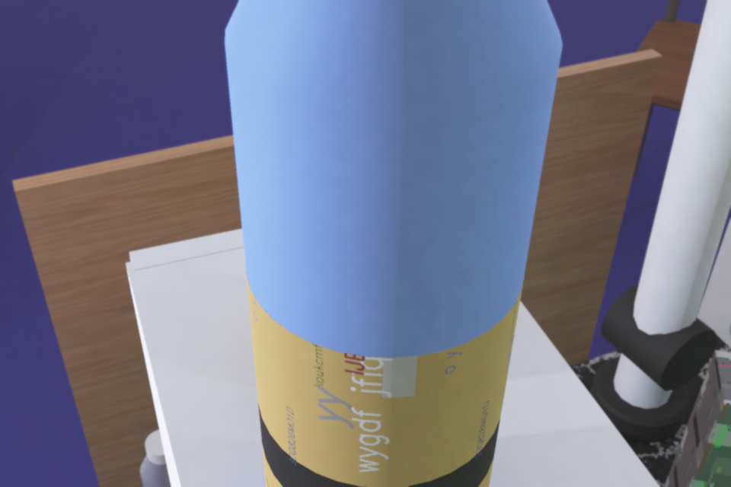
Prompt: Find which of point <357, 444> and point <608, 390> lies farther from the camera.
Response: point <608, 390>

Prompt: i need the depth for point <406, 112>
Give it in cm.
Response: 19.6cm

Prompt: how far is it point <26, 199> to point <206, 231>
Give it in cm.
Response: 19.2cm

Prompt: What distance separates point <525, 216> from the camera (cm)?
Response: 23.9cm

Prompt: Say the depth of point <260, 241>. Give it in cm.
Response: 24.3cm

